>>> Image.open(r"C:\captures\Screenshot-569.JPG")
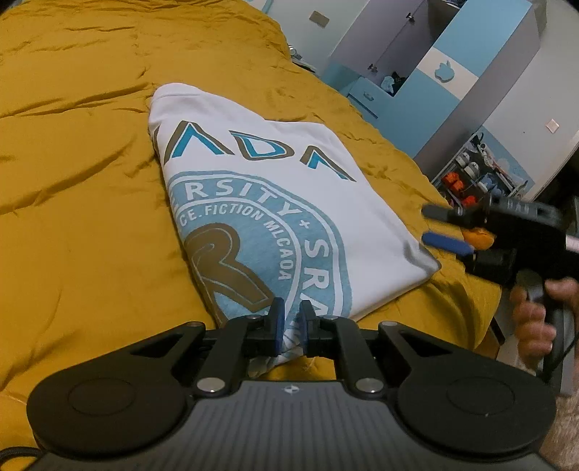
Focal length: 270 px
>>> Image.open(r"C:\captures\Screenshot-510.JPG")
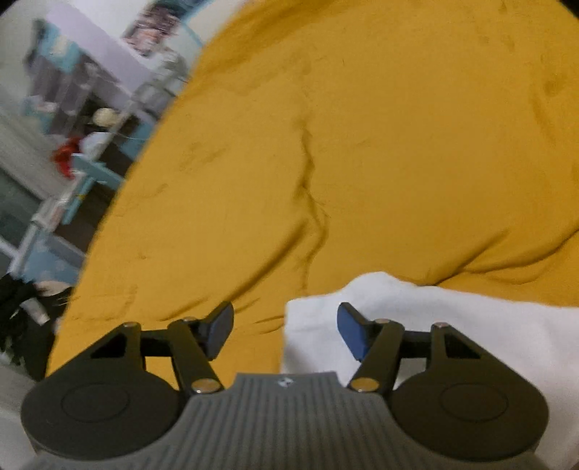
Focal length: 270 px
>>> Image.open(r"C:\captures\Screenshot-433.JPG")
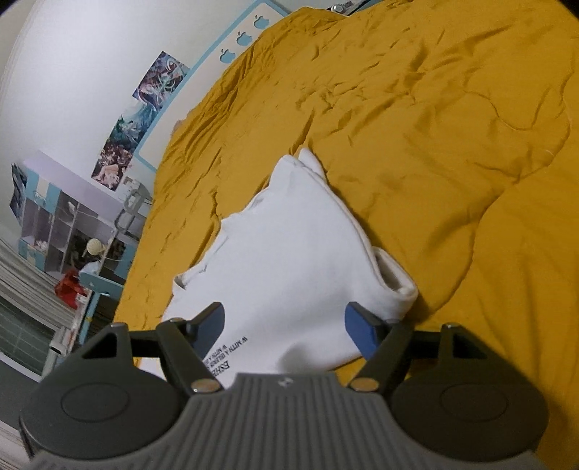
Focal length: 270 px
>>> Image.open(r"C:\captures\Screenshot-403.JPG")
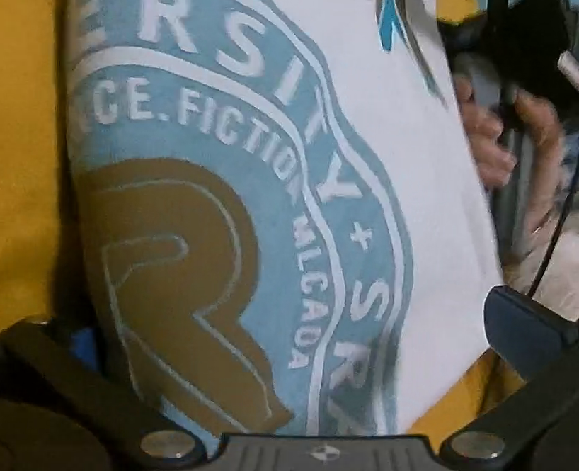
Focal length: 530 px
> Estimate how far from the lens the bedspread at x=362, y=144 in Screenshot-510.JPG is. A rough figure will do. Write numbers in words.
Twenty-five centimetres
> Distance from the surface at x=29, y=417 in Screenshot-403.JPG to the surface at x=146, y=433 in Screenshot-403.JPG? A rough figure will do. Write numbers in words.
Two centimetres
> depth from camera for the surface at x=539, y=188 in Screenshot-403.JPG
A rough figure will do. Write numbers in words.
Thirty-seven centimetres
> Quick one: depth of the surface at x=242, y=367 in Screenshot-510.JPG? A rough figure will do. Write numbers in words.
Twenty-one centimetres
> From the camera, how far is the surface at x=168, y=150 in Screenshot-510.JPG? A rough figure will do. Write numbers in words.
Seventy-five centimetres
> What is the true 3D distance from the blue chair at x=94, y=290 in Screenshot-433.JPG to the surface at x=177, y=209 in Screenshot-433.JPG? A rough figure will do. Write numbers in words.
Ninety-five centimetres
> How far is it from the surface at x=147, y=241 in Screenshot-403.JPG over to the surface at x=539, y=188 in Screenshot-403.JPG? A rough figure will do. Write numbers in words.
Thirty-four centimetres
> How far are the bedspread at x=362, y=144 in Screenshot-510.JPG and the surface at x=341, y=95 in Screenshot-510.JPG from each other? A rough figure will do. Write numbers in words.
Thirteen centimetres
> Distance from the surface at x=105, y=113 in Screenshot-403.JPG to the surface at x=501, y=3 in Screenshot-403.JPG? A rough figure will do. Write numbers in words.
Thirty centimetres
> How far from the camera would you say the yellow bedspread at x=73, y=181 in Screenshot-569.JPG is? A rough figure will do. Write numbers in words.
Seventeen centimetres
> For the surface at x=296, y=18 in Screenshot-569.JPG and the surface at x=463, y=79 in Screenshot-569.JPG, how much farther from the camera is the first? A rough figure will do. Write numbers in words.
Twenty-nine centimetres
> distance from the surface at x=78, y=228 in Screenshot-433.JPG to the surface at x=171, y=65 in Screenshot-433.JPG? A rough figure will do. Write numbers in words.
One hundred ninety-one centimetres
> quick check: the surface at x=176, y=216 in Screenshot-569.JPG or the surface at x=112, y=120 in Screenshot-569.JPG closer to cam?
The surface at x=176, y=216 in Screenshot-569.JPG
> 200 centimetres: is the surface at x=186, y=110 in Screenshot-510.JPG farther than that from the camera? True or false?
False
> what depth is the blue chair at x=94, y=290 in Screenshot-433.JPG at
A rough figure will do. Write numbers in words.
One hundred forty-two centimetres
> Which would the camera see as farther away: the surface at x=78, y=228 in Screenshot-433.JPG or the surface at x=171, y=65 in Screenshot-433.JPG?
The surface at x=78, y=228 in Screenshot-433.JPG
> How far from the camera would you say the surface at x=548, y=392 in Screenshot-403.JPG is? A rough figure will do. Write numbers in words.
Seven centimetres
